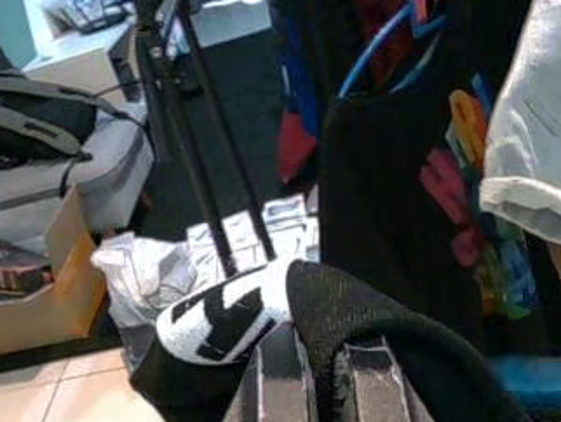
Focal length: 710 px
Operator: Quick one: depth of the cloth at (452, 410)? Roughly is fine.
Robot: Roughly 10 centimeters.
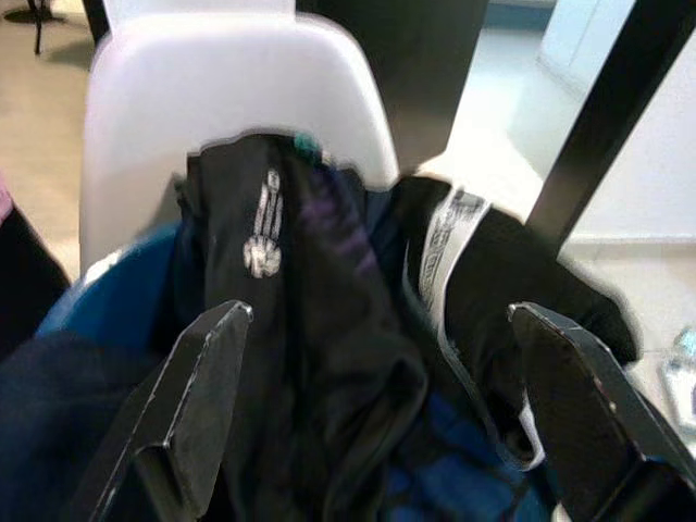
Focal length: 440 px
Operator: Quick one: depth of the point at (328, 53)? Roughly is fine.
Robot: Roughly 44 centimeters.
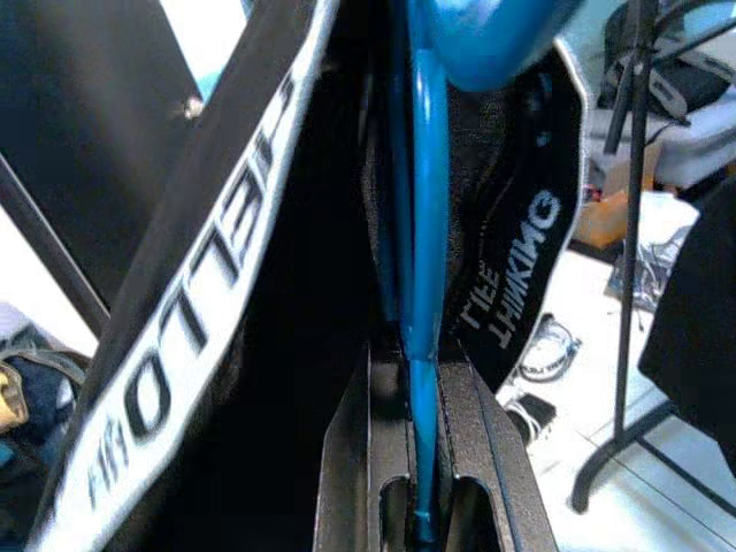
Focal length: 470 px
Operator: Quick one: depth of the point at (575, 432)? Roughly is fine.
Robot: Roughly 106 centimeters.
